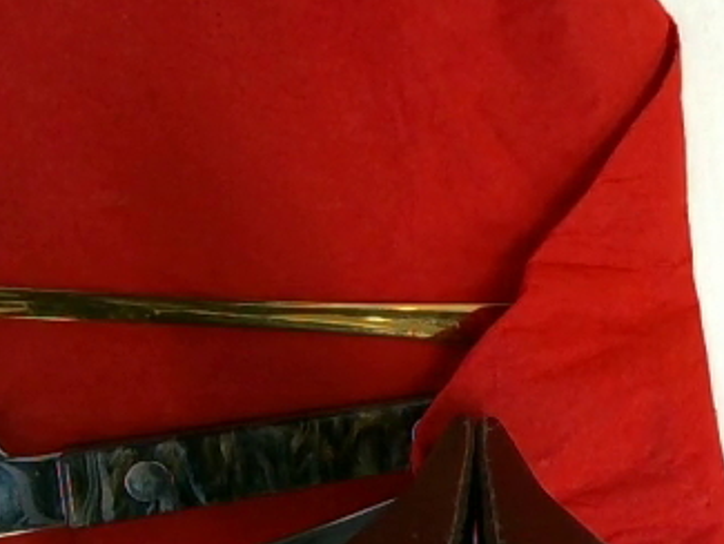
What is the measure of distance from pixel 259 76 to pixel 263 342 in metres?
0.04

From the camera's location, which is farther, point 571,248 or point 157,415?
point 571,248

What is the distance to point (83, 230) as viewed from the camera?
0.14 meters

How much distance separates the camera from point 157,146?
146mm

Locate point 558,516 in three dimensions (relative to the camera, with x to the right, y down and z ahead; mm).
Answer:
(23, 29, 100)

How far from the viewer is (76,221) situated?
0.14 metres

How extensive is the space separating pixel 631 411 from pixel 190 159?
9.3 centimetres

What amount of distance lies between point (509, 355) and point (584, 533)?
0.07m

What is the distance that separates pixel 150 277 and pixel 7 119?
0.100 feet

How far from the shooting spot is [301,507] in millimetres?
144

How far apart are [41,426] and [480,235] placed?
0.260ft

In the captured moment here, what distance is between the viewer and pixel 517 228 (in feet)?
0.53

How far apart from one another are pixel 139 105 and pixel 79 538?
67 mm

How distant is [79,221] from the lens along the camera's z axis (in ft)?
0.47

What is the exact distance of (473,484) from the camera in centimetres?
11.4

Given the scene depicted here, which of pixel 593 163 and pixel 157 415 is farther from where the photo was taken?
pixel 593 163

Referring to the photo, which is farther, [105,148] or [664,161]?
[664,161]

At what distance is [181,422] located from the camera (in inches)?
5.59

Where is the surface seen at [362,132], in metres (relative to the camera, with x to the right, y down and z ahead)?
(0.000, -0.024, 0.156)

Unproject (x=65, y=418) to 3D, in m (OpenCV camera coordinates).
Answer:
(-0.044, 0.022, 0.138)

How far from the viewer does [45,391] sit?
0.14m
